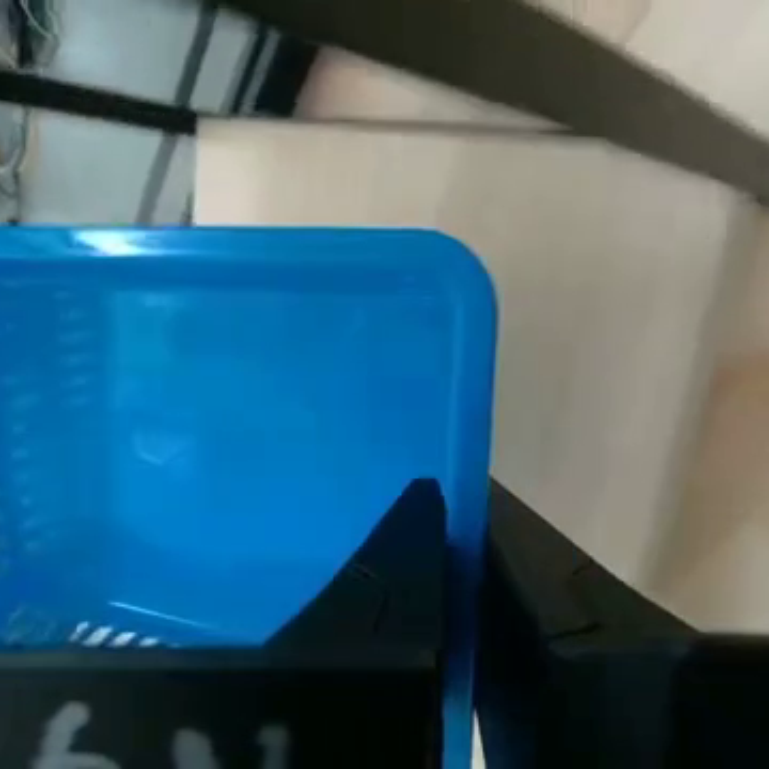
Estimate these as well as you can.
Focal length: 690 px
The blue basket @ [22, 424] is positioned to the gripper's left.
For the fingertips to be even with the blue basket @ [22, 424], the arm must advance 7 centimeters.
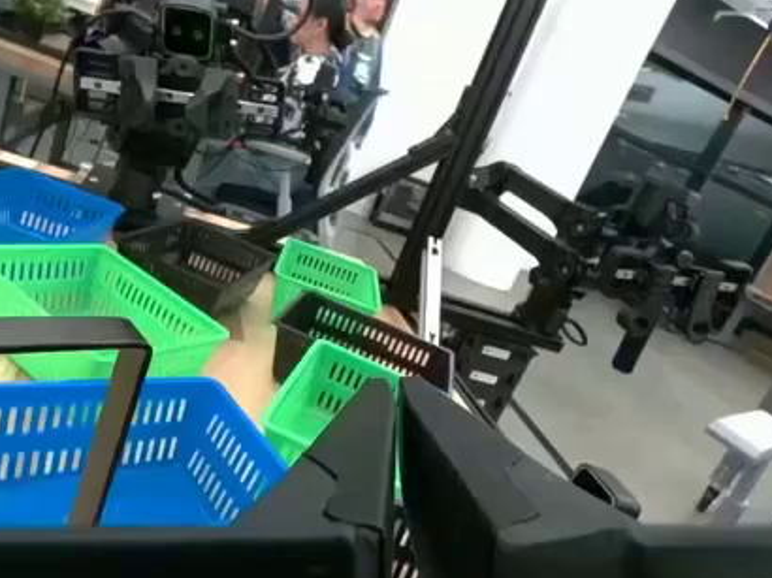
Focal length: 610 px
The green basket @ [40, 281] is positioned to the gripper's left.
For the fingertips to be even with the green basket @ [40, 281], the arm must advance 34 centimeters.
